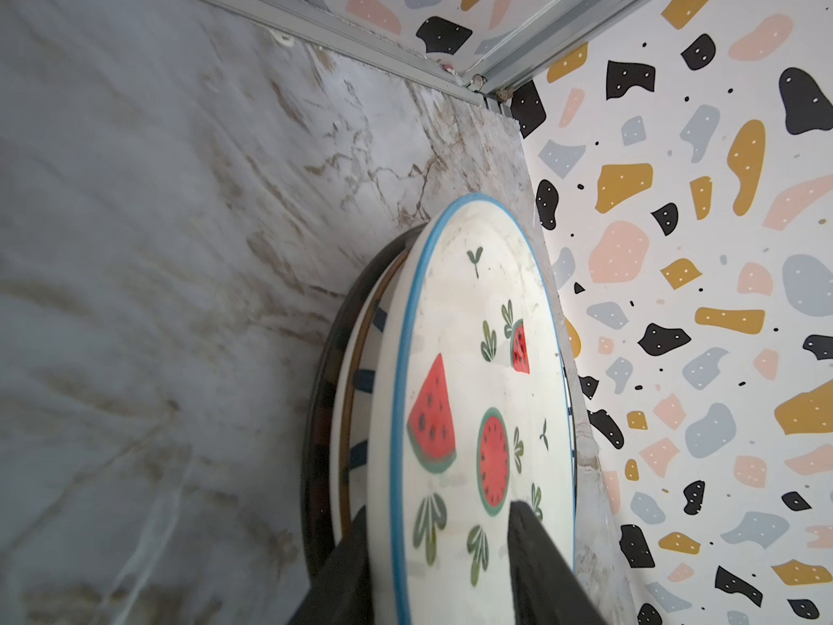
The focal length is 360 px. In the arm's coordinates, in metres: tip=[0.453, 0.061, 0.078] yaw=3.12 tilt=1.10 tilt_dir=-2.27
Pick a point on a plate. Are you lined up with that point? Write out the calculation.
Plate: at (469, 422)
Spot straight below the gripper: (302, 505)
Offset right in the image ≈ 0.049 m
Offset up in the image ≈ 0.028 m
Image right, in the arm's axes = (cos(yaw), sin(yaw)) = (cos(3.12), sin(3.12)) = (-1.000, 0.022)
Image up, in the arm's axes = (-sin(yaw), cos(yaw)) = (-0.022, -1.000)
Move = offset right × image right + offset up × image up = 0.049 × (-1.000, 0.022) + 0.028 × (-0.022, -1.000) = (-0.050, -0.027) m
Target = tip + move = (0.453, 0.061) + (-0.050, -0.027) = (0.403, 0.034) m
Length of the move = √((-0.050)² + (-0.027)²) = 0.057 m
Lined up (within 0.02 m)? 0.057 ≥ 0.02, so no
